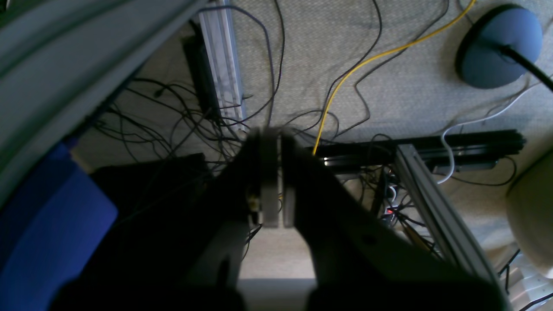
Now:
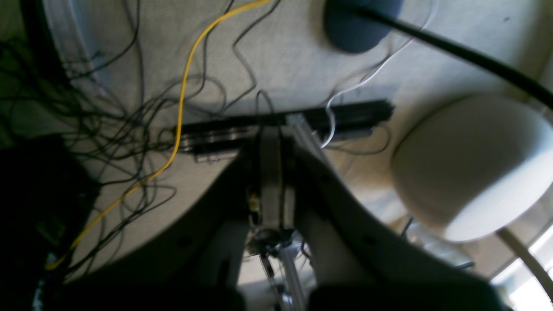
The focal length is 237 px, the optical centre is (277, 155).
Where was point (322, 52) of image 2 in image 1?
[447, 87]
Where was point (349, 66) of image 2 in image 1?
[476, 99]
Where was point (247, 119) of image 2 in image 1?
[357, 145]
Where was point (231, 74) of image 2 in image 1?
[348, 108]
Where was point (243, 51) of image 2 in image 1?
[364, 87]
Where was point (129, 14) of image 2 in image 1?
[272, 65]
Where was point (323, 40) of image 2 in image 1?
[451, 75]
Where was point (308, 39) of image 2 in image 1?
[435, 74]
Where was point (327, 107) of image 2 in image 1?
[443, 136]
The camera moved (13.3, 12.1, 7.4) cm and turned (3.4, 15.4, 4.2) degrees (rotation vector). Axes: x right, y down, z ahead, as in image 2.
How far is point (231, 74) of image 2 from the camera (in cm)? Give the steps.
Same point in image 1: (348, 108)
Lens distortion: small
With the camera's turn undone = (348, 108) rotated by (-3.4, -15.4, -4.2) degrees = (279, 122)
Parallax in x = 279 - 231 = 48 px
Pixels from centre = 279 - 277 = 2 px
Depth = (focal length * move right - pixels from centre * move ahead) / parallax = (237 * 13.3 - 2 * 7.4) / 48 = (3152.1 - 14.8) / 48 = 3137.3 / 48 = 65.4 cm
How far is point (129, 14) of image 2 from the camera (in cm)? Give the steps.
Same point in image 1: (272, 65)
Lens distortion: small
With the camera's turn undone = (272, 65) rotated by (-3.4, -15.4, -4.2) degrees = (201, 80)
Parallax in x = 201 - 129 = 72 px
Pixels from centre = 201 - 277 = -76 px
Depth = (focal length * move right - pixels from centre * move ahead) / parallax = (237 * 13.3 - (-76) * 7.4) / 72 = (3152.1 - (-562.4)) / 72 = 3714.5 / 72 = 51.6 cm
